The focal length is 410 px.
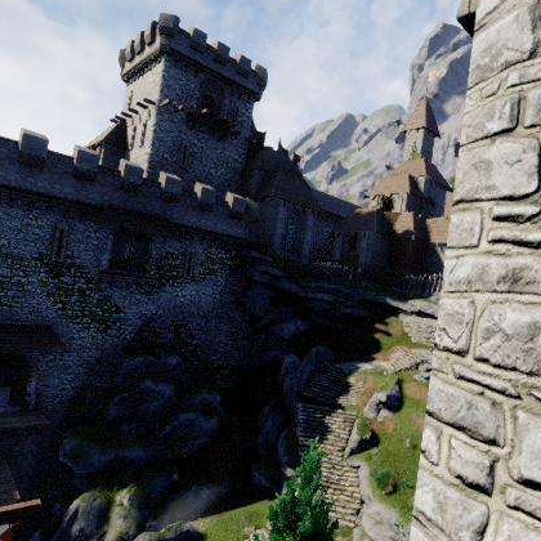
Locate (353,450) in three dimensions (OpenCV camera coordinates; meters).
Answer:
(5.19, 11.01, 24.73)

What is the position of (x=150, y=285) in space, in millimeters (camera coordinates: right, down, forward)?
(-8988, 1137, 33096)

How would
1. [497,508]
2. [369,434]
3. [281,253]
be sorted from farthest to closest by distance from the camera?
[281,253], [369,434], [497,508]

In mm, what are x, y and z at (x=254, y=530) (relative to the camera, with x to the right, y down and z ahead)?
(-734, 13939, 22341)

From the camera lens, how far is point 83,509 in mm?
24505

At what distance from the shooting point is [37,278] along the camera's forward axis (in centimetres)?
2912

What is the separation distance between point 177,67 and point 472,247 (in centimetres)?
4235

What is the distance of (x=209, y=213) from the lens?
117 feet

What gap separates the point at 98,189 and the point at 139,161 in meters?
10.5

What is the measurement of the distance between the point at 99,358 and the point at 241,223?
51.0 feet

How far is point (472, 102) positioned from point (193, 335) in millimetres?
33995

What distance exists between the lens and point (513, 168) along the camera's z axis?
2.45m

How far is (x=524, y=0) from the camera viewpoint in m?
2.53

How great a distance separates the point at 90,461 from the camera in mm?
26771

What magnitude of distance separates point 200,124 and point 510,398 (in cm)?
4200

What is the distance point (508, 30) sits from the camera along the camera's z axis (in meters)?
2.63

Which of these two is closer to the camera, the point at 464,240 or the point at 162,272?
the point at 464,240

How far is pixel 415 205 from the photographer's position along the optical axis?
164 feet

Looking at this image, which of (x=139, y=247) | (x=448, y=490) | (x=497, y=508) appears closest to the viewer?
(x=497, y=508)

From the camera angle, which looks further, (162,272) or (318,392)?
(162,272)

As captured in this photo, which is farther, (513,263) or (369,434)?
(369,434)

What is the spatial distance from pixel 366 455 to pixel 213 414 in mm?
12544

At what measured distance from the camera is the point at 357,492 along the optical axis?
22.5 metres
